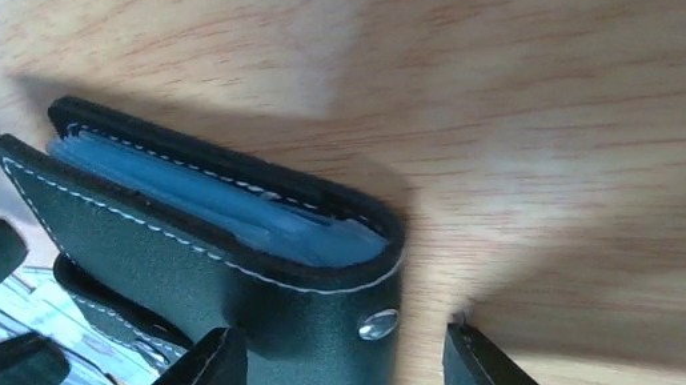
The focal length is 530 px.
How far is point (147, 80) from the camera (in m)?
0.082
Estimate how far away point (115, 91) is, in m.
0.088
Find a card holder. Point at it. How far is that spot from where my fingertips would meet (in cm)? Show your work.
Where the fingertips would meet: at (345, 353), depth ≈ 9.5 cm
Card holder: at (184, 237), depth ≈ 8.0 cm
Forward = object depth - fingertip depth = 8.0 - 9.5 = -1.5 cm
Right of the fingertips ≈ -2.5 cm
Down from the fingertips ≈ -2.3 cm
Distance = sqrt(forward^2 + right^2 + down^2) = sqrt((-1.5)^2 + (-2.5)^2 + (-2.3)^2) = 3.7 cm
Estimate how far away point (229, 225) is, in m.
0.080
